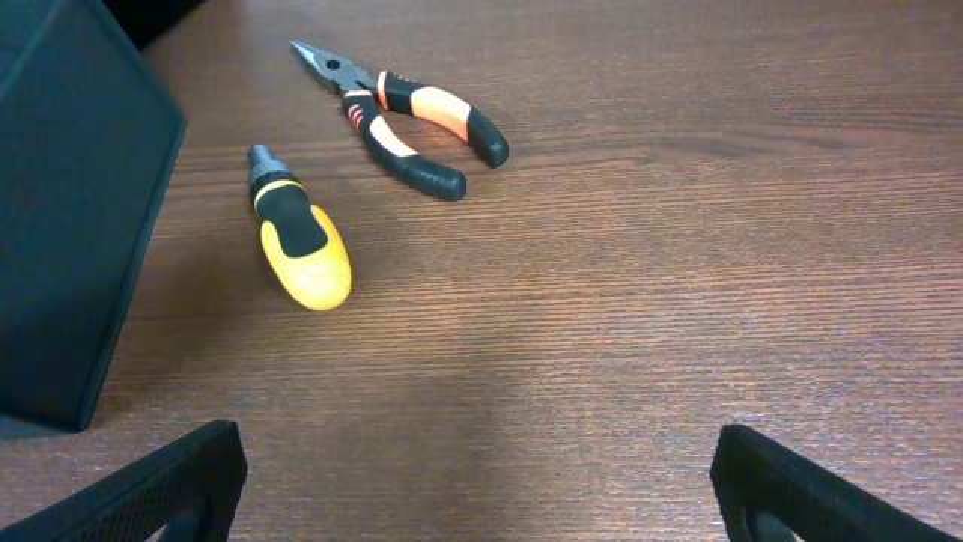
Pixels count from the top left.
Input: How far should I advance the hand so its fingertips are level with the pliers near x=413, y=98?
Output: About 20.2 centimeters
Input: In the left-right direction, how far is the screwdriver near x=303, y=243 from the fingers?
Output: 7.0 centimeters to the left
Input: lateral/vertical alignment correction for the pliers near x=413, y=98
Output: 3.6 centimeters to the left, 4.6 centimeters up
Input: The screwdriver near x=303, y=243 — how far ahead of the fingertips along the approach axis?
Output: About 11.0 centimeters
